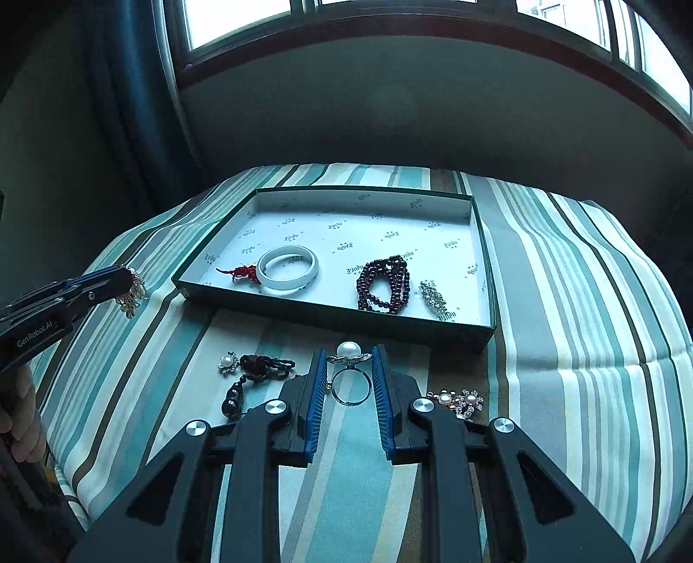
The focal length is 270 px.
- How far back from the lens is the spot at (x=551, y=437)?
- 14 cm
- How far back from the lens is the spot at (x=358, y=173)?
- 47 cm
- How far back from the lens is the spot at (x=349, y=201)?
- 36 cm
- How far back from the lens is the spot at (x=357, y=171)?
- 48 cm
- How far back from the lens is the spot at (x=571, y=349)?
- 18 cm
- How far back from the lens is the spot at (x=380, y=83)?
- 56 cm
